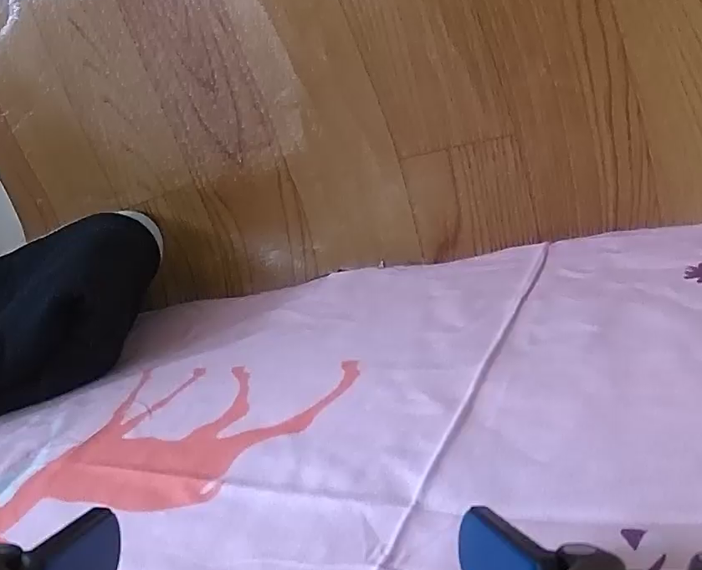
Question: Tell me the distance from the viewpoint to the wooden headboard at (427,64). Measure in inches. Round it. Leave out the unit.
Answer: 14

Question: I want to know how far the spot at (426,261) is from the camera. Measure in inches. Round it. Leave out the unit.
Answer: 16

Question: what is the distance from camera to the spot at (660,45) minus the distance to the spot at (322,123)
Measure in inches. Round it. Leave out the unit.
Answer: -3

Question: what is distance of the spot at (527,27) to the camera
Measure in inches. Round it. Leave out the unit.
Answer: 13

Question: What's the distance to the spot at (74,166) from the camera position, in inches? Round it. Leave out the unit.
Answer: 18

